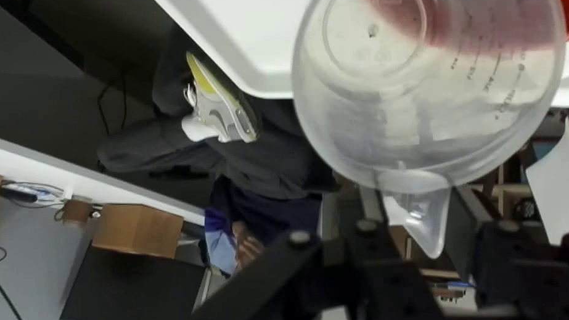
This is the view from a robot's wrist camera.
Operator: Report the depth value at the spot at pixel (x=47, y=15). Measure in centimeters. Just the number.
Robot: 179.2
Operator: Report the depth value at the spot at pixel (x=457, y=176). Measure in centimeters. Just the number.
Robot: 14.6
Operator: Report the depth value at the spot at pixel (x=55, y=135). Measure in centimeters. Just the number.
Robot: 192.1
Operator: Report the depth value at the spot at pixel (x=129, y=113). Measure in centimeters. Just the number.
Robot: 213.3
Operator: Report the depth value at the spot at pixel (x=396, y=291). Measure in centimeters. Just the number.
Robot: 9.4
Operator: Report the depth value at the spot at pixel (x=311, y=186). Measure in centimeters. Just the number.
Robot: 135.8
